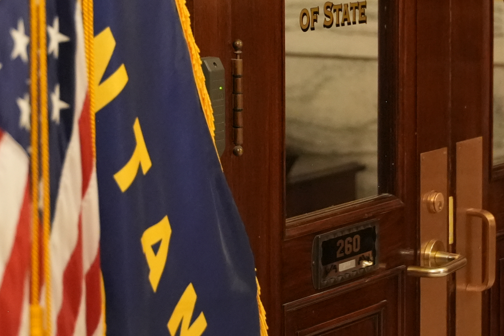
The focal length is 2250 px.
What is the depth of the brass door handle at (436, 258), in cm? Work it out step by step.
Edge pixels: (408, 267), (464, 266)
Physical span ~ 9.8 cm
Apparent span = sqrt((464 - 408)**2 + (267 - 266)**2) = 56 px
Distance from the camera = focal length * physical span / apparent span = 2250 * 9.8 / 56 = 393.8 cm
